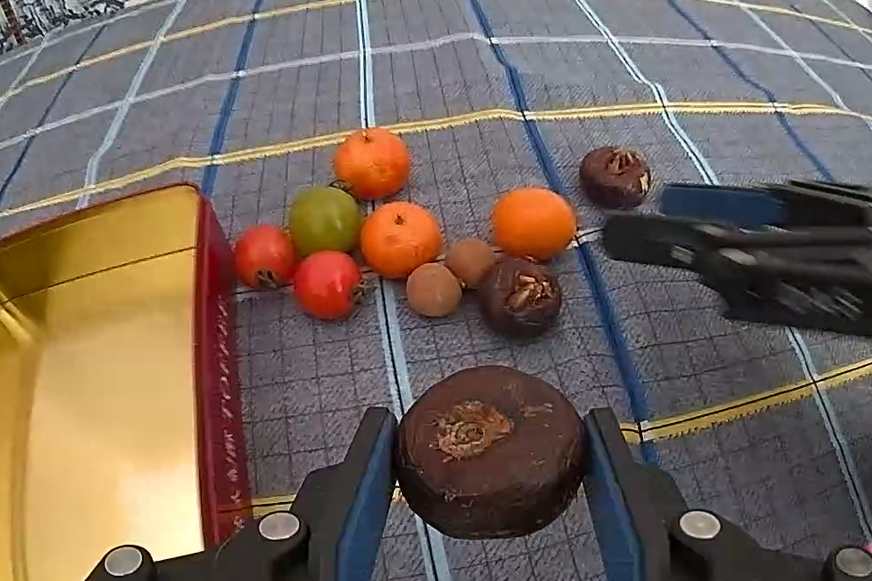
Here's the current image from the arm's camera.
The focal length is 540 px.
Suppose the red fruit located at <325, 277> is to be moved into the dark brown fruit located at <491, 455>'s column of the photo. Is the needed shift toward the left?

No.

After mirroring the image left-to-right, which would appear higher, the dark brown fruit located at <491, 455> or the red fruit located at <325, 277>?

The red fruit.

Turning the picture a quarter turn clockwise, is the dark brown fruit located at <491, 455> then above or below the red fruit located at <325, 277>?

Below.

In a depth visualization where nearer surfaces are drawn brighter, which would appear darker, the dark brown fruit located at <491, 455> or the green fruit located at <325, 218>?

The green fruit.

